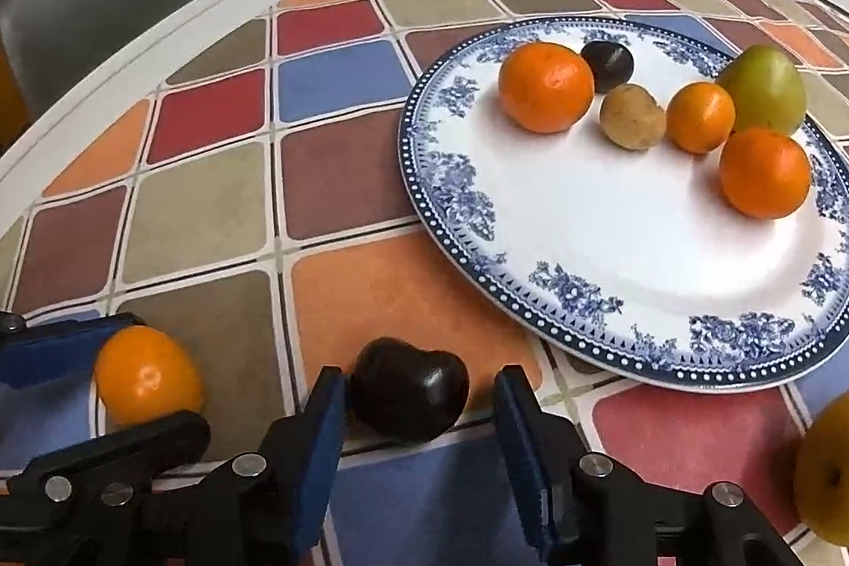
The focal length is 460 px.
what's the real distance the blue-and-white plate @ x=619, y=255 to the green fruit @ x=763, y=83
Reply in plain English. Measured point to point, the blue-and-white plate @ x=619, y=255 and the green fruit @ x=763, y=83 are 11.2 centimeters apart.
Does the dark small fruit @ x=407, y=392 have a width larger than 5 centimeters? No
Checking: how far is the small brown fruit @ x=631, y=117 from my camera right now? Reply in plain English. Seen from the camera, the small brown fruit @ x=631, y=117 lies at a depth of 16.4 centimeters.
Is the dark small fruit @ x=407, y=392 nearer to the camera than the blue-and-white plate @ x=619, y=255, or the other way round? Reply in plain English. In the comparison between the blue-and-white plate @ x=619, y=255 and the dark small fruit @ x=407, y=392, the closer to the camera is the dark small fruit.
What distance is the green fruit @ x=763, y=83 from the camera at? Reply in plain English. In this image, the depth of the green fruit @ x=763, y=83 is roughly 15.0 centimeters.
